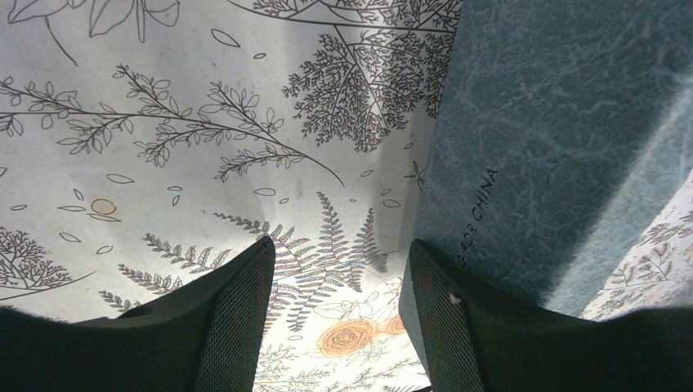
Measured from the camera, pixel (344, 355) is 24 centimeters away.
The camera is separated from pixel (28, 62) by 10 centimeters.
The z-distance from the camera to pixel (449, 172) is 12 centimeters.
The distance between the lens and pixel (249, 186) is 14 centimeters.
The Euclidean distance from pixel (449, 172) to pixel (373, 220) measures 6 centimeters.
From where the picture was taken, pixel (373, 220) is about 17 centimeters away.
